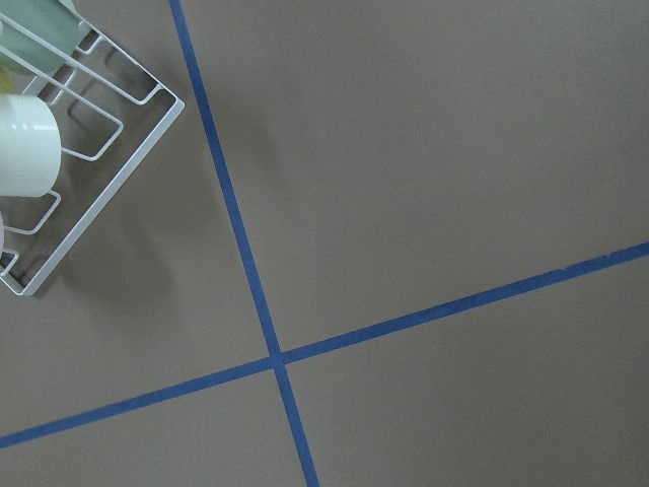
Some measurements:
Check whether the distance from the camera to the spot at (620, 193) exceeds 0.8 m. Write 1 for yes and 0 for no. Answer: 0
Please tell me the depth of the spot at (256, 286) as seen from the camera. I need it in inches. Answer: I'd say 15.8 in.
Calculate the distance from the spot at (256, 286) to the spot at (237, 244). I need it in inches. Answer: It comes to 1.6 in.
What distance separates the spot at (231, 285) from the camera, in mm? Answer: The camera is 405 mm from the spot at (231, 285).
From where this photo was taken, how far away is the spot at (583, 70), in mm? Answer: 371 mm from the camera.
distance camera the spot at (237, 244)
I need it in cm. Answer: Close to 40.7 cm.
